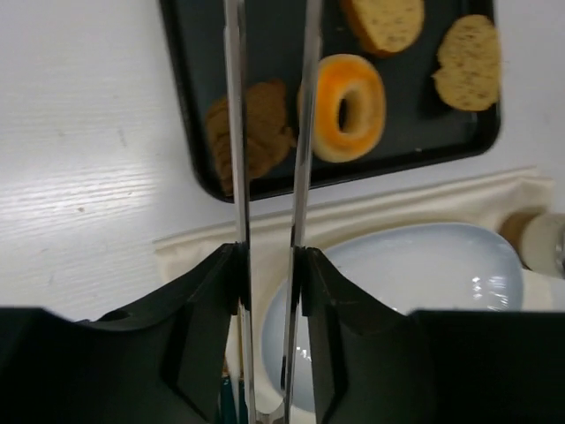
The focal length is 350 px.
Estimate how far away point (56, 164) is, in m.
0.277
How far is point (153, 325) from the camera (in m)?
0.063
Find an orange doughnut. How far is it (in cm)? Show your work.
Position in the image: (348, 79)
Endpoints: (345, 160), (355, 56)
Apparent size = √((355 − 345)² + (160 − 56)²) = 104 px
Real size ≈ 9.3 cm
Distance from the camera = focal length × real size ÷ apparent size = 350 × 9.3 ÷ 104 = 31.3 cm
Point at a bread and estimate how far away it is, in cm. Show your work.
Position in the image: (387, 26)
Endpoints: (350, 28), (421, 28)
Apparent size = 421 − 350 = 71 px
Real size ≈ 7.0 cm
Distance from the camera = focal length × real size ÷ apparent size = 350 × 7.0 ÷ 71 = 34.5 cm
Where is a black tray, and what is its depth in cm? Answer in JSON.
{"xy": [426, 132], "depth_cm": 38.0}
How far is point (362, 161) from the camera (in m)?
0.358
